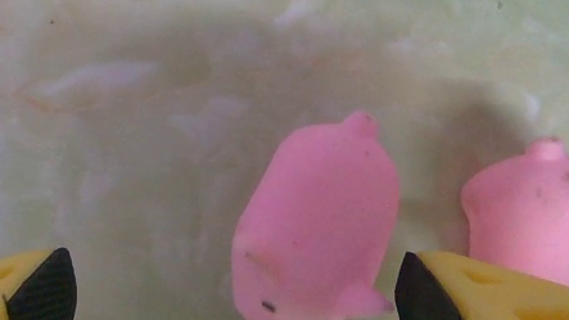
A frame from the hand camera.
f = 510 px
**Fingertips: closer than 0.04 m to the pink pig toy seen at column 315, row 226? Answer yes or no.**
Yes

